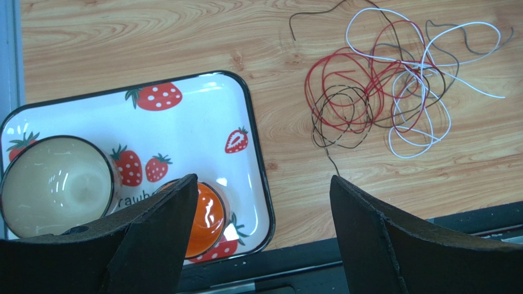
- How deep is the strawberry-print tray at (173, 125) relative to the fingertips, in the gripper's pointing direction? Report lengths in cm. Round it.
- 19 cm
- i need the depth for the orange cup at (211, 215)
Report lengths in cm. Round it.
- 33 cm
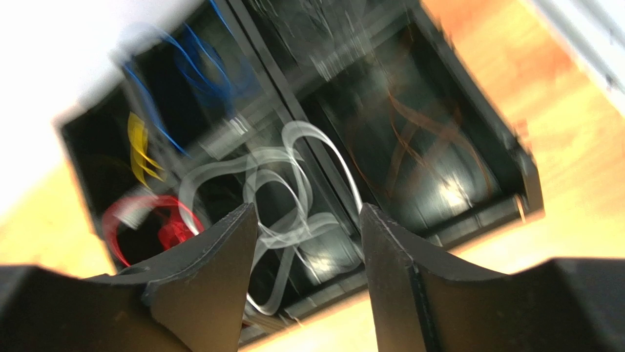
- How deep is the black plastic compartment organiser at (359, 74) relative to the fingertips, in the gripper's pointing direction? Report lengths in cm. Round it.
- 17 cm
